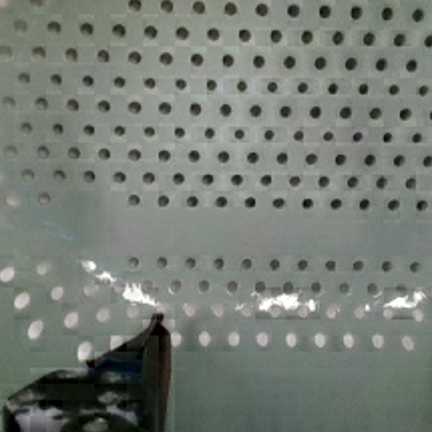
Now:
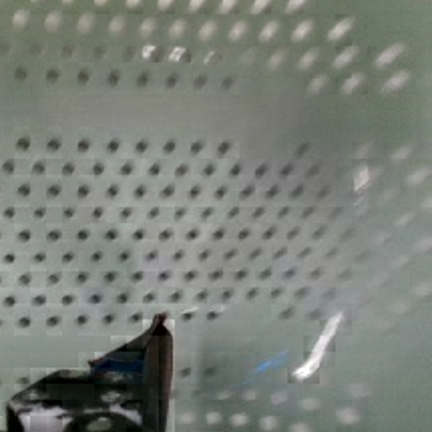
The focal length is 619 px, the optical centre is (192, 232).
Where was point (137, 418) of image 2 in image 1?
on the gripper
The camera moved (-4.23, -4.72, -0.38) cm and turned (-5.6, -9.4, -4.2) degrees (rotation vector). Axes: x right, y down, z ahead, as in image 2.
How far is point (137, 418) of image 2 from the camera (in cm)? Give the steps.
In image 1: it moves with the camera, so can't triangulate
Depth by eye ≈ 10.8 cm
